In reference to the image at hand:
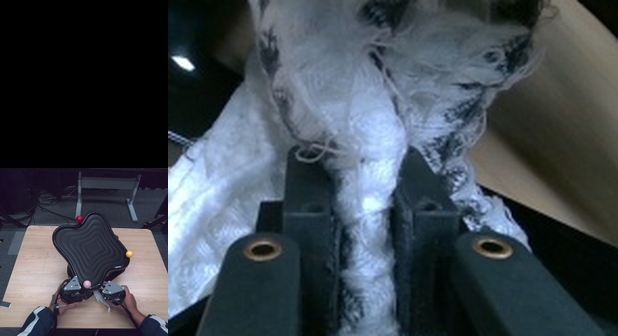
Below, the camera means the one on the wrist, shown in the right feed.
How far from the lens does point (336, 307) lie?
7.9cm

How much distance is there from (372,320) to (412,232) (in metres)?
0.018

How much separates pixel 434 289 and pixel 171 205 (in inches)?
2.11

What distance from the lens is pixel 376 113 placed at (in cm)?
8.3

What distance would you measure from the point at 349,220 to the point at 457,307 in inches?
0.89

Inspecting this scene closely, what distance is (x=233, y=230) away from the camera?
9.0cm

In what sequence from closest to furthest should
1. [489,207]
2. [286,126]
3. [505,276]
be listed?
[505,276], [286,126], [489,207]

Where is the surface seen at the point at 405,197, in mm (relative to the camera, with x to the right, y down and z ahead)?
(2, 5, 80)

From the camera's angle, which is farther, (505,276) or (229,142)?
(229,142)

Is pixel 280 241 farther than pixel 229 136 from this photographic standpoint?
No

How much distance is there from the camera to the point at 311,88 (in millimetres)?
81

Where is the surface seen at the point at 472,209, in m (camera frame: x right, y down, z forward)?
(0.017, 0.009, 0.108)

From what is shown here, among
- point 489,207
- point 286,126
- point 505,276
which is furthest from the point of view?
point 489,207

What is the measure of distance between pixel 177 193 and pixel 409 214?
1.90 inches

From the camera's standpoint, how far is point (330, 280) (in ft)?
0.245

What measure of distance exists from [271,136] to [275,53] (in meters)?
0.019

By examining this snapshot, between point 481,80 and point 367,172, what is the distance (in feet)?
0.109

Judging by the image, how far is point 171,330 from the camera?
0.058 metres

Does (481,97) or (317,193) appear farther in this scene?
(481,97)

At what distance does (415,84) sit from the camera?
0.094 m

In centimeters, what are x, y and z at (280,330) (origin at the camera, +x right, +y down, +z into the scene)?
(-1.3, 1.9, 5.3)

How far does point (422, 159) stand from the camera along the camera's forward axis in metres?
0.092

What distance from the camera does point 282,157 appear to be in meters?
0.093
